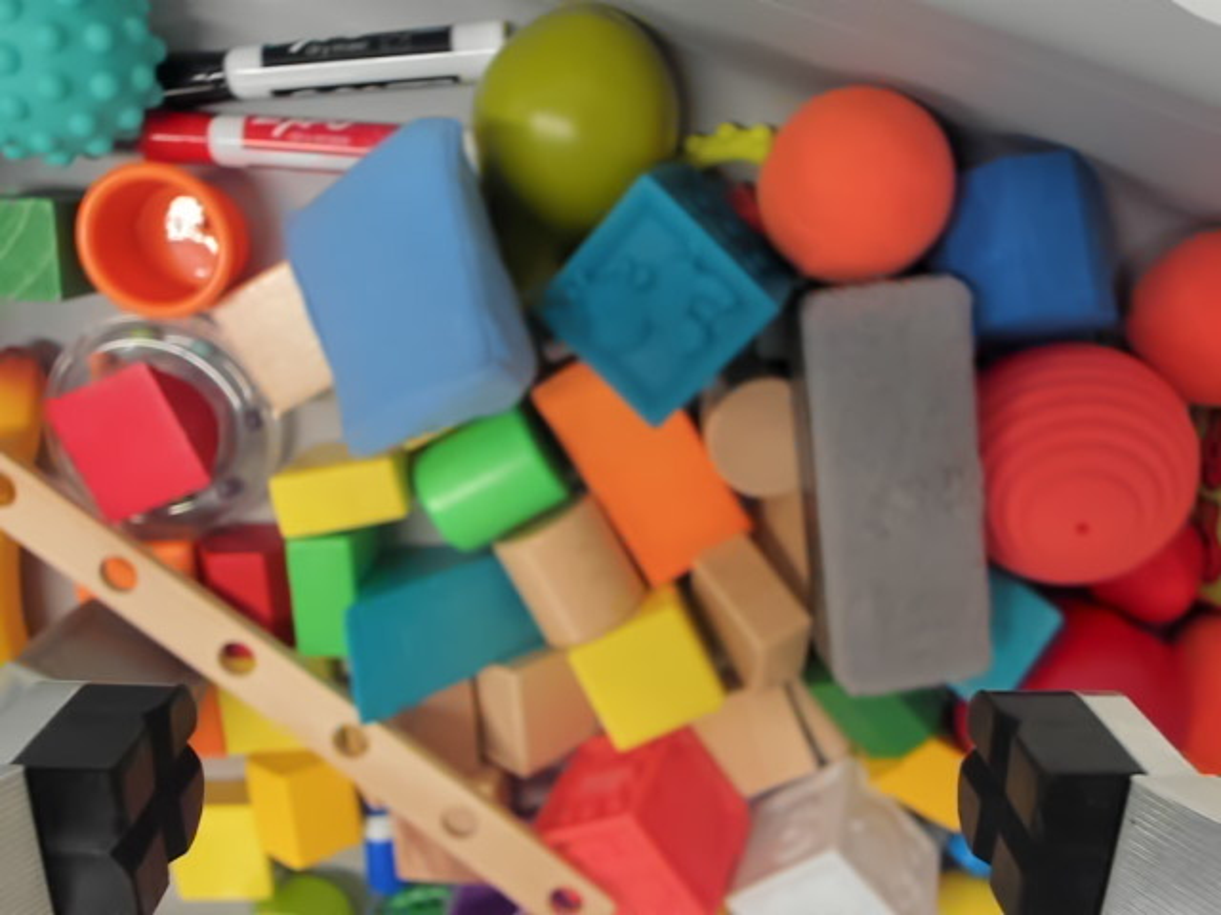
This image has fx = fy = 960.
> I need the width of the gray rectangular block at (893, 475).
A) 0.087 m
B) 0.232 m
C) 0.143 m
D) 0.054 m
D
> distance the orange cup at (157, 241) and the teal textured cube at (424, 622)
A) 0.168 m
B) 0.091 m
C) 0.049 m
A
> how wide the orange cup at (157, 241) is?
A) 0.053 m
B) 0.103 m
A
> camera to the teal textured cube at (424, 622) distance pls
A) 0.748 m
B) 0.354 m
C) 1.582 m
B
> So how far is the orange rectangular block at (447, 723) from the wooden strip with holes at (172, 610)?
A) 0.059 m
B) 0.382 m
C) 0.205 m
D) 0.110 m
D
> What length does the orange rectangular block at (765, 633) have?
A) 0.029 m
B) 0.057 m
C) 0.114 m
B
